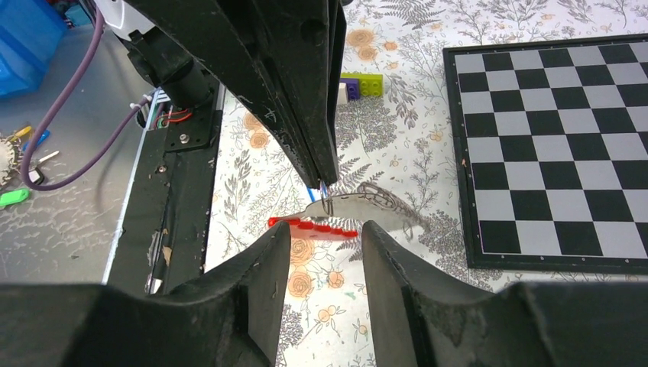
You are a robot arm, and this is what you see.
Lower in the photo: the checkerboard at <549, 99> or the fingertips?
the fingertips
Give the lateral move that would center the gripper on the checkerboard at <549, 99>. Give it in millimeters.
right by 272 millimeters
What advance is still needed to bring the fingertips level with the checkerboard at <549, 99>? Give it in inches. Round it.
10 inches
